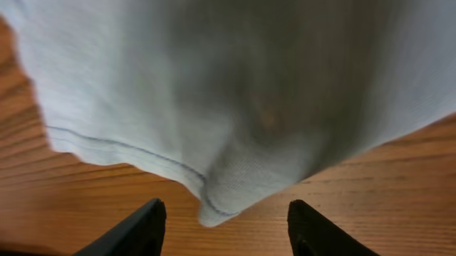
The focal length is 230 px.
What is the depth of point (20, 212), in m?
0.197
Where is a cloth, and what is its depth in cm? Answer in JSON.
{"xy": [229, 93], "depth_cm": 8.5}
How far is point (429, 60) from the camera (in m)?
0.065
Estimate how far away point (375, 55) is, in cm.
6.7
